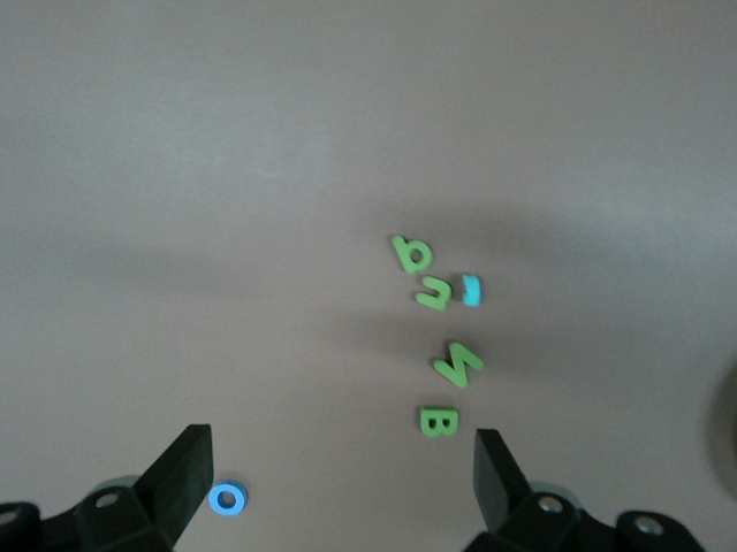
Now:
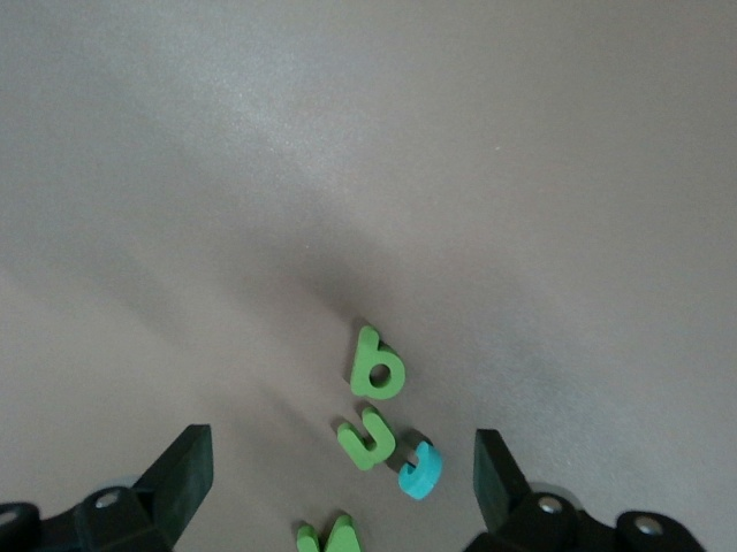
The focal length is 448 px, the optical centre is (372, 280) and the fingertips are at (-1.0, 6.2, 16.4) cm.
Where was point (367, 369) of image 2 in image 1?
[407, 256]
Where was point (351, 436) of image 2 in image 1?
[425, 296]
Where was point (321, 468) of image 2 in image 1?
[422, 323]
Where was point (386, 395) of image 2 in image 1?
[426, 263]
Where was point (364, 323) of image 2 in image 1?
[391, 236]
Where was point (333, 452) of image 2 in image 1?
[422, 311]
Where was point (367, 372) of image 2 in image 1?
[409, 258]
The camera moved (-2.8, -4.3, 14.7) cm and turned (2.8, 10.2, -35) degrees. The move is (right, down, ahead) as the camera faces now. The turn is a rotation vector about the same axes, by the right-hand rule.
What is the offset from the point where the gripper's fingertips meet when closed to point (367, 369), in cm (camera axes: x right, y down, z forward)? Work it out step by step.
In image 1: (407, 256)
Lens distortion: small
With the camera's turn undone = (407, 256) rotated by (-2.8, -10.2, 35) degrees = (333, 277)
Shift in y = 277 - 369 = -92 px
Pixels from centre = 277 - 280 = -3 px
Depth = (focal length * move down - pixels from centre * move ahead) / shift = (448 * (-4.3) - (-3) * 14.7) / (-92) = (-1926.4 - (-44.1)) / (-92) = -1882.3 / (-92) = 20.5 cm
Right of the camera = (x - centre x) * depth / focal length = (367 - 372) * 20.5 / 448 = -0.2 cm
Down from the camera = (y - centre y) * depth / focal length = (369 - 280) * 20.5 / 448 = 4.1 cm
Offset = (right, down, depth) - fingertips = (-0.2, 4.1, 20.5) - (-1.0, 6.2, 16.4) = (0.8, -2.1, 4.1) cm
Would closing now pinch that exact spot? no
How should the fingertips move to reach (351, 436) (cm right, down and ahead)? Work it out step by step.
In image 1: (425, 296)
Lens distortion: small
With the camera's turn undone = (425, 296) rotated by (-2.8, -10.2, 35) degrees = (325, 321)
Shift in y = 321 - 436 = -115 px
Pixels from centre = 321 - 280 = 41 px
Depth = (focal length * move down - pixels from centre * move ahead) / shift = (448 * (-4.3) - 41 * 14.7) / (-115) = (-1926.4 - 602.7) / (-115) = -2529.1 / (-115) = 22.0 cm
Right of the camera = (x - centre x) * depth / focal length = (351 - 372) * 22.0 / 448 = -1.0 cm
Down from the camera = (y - centre y) * depth / focal length = (436 - 280) * 22.0 / 448 = 7.7 cm
Offset = (right, down, depth) - fingertips = (-1.0, 7.7, 22.0) - (-1.0, 6.2, 16.4) = (0.0, 1.5, 5.6) cm
Would closing now pinch that exact spot? no
